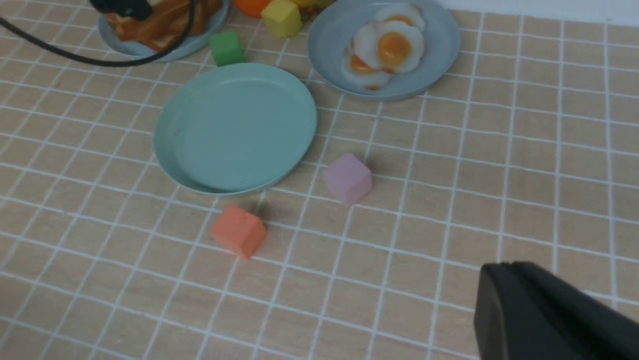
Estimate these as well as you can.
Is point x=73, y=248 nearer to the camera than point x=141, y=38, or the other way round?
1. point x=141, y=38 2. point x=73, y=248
2
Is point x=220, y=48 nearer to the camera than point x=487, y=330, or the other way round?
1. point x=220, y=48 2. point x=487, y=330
2
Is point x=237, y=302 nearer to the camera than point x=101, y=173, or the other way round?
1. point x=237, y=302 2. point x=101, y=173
1
